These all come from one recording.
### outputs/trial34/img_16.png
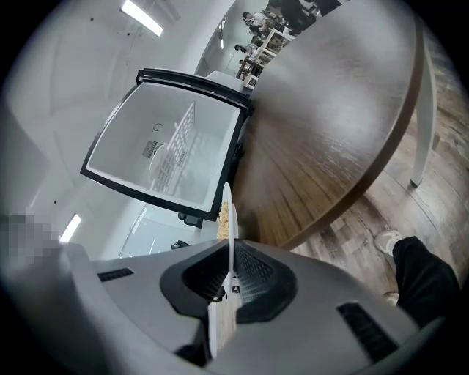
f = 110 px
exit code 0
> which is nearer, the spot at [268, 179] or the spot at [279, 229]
the spot at [279, 229]
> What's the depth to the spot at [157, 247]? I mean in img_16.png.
~222.4 centimeters
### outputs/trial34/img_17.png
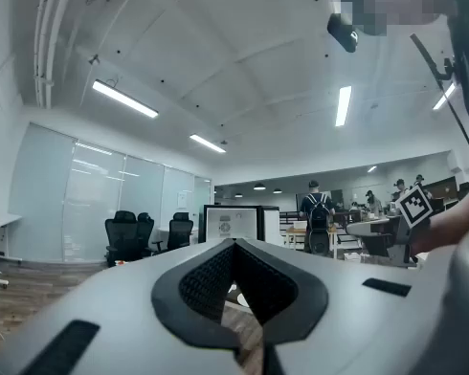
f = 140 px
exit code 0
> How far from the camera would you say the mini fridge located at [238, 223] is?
~128.6 centimeters
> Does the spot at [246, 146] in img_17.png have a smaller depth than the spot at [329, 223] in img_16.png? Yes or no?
no
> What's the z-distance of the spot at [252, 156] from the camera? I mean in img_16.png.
~25.4 centimeters
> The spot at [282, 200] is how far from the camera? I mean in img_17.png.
~463.3 centimeters
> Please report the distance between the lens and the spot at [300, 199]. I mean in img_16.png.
~9.7 centimeters
